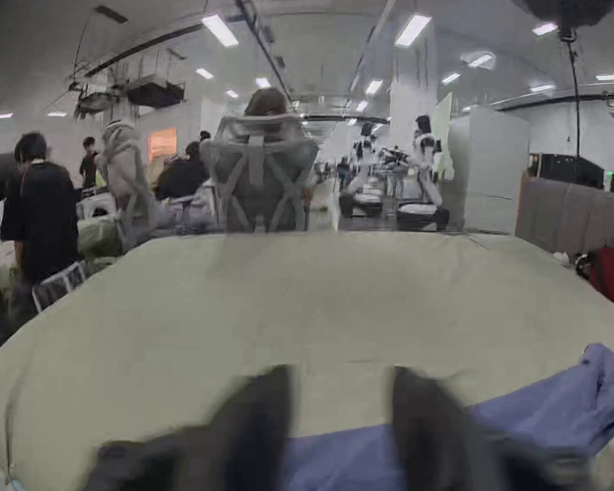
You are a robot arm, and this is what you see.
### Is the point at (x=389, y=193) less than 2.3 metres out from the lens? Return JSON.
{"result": false}

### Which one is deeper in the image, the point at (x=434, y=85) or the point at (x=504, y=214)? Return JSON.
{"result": "point at (x=434, y=85)"}

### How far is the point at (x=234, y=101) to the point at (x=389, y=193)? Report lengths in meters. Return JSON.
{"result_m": 5.47}

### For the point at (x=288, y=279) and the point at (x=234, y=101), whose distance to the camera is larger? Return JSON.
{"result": "point at (x=234, y=101)"}

